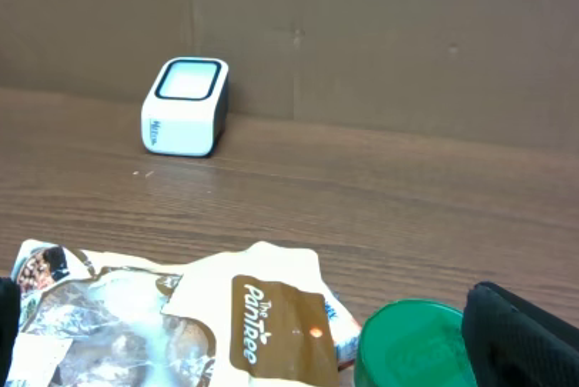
Prompt: Give me the fingertip distance to the snack bag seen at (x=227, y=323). Answer in centimeters.
Response: About 19.7 centimeters.

